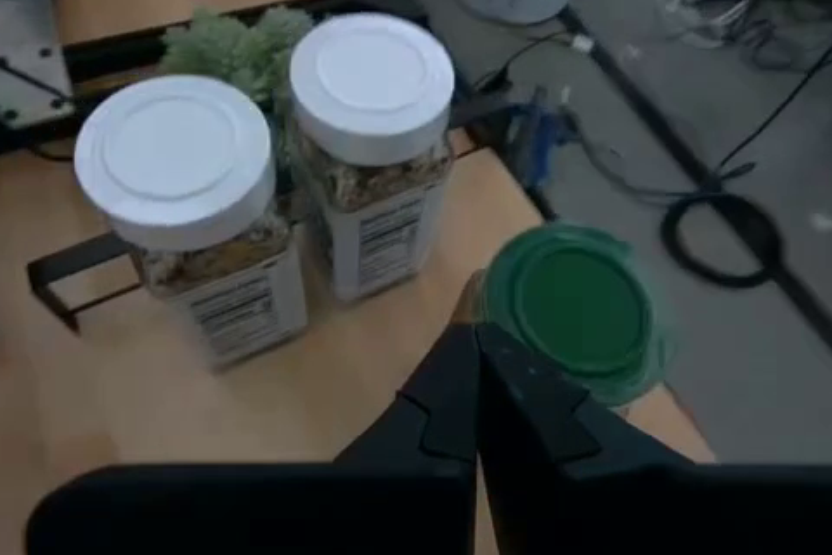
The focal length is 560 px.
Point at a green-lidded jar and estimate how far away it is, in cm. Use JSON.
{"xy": [576, 313], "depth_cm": 12.4}
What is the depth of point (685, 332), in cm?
127.4
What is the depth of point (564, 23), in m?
1.748
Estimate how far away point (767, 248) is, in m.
1.416
